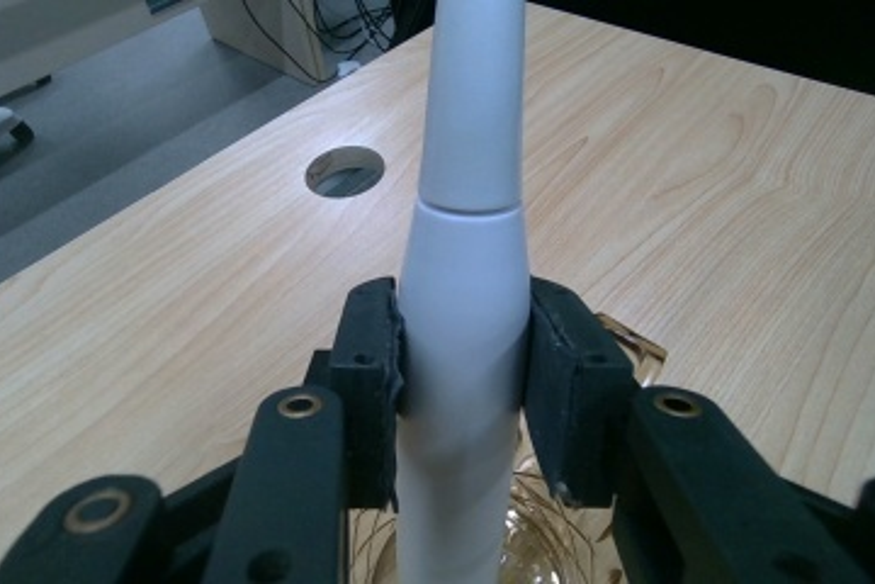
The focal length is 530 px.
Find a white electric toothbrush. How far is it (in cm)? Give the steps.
Pixel: (465, 261)
Endpoints: (399, 291), (528, 293)
Span in pixels = sqrt((528 - 399)**2 + (293 - 291)**2) = 129 px
True span ~ 2.2 cm
Depth = focal length * true span / span in pixels = 530 * 2.2 / 129 = 9.0 cm
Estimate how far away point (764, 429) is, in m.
0.20
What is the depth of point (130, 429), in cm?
22.8
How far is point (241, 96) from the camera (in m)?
1.54
